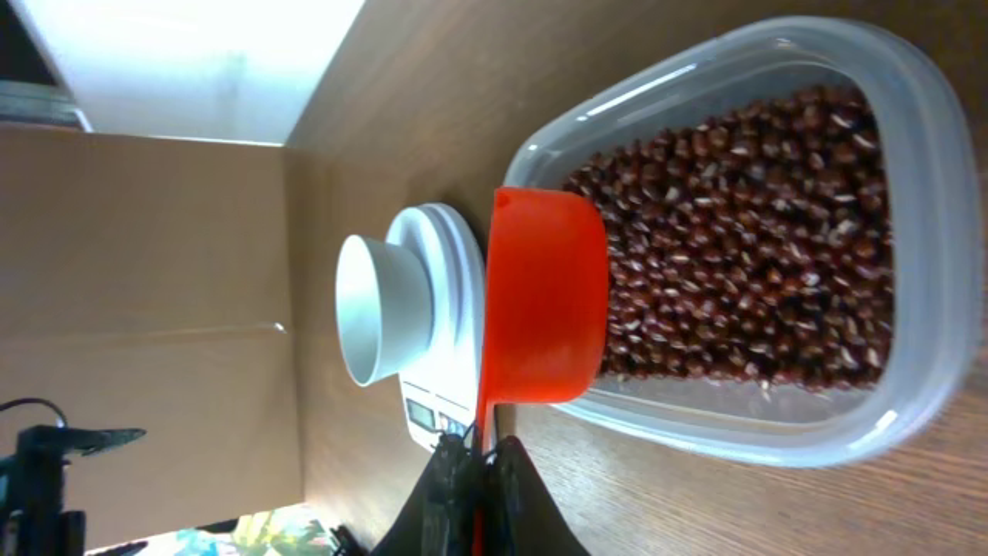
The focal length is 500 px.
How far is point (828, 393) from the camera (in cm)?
15.1
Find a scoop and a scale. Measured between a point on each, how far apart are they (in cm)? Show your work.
Scoop: pixel (547, 247), depth ≈ 10.4 cm
Scale: pixel (429, 230), depth ≈ 38.8 cm
Difference across the image ≈ 6.5 cm
Depth difference = 38.8 - 10.4 = 28.4 cm
Straight-line distance = √(difference across the image² + depth difference²) = √(6.5² + 28.4²) = 29.1 cm
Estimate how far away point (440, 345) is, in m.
0.383
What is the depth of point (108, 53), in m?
0.718
